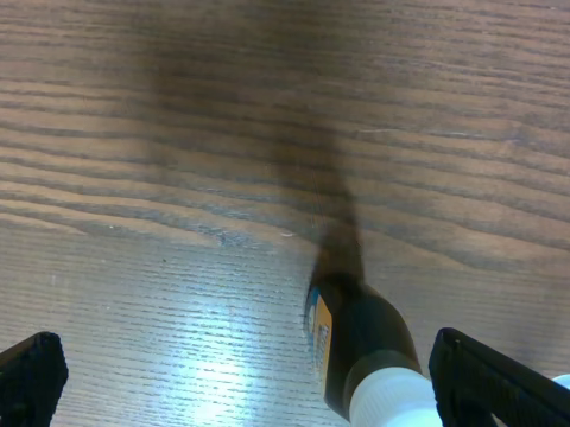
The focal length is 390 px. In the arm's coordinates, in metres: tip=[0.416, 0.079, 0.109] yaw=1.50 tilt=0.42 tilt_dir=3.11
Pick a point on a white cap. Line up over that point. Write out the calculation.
White cap: pixel (394, 397)
Spot straight below the gripper: (240, 266)
Offset right in the image ~ 0.044 m
Offset up in the image ~ -0.018 m
Image right, in the arm's axes = (cos(yaw), sin(yaw)) = (cos(1.50), sin(1.50)) = (0.071, 0.997)
Image up, in the arm's axes = (-sin(yaw), cos(yaw)) = (-0.997, 0.071)
Move = offset right * image right + offset up * image up = 0.044 * (0.071, 0.997) + (-0.018) * (-0.997, 0.071) = (0.021, 0.043) m
Goal = tip + move = (0.416, 0.079) + (0.021, 0.043) = (0.437, 0.122) m
Length of the move = sqrt(0.021**2 + 0.043**2) = 0.048 m
Lined up before moving (within 0.02 m)? 0.048 >= 0.02, so no
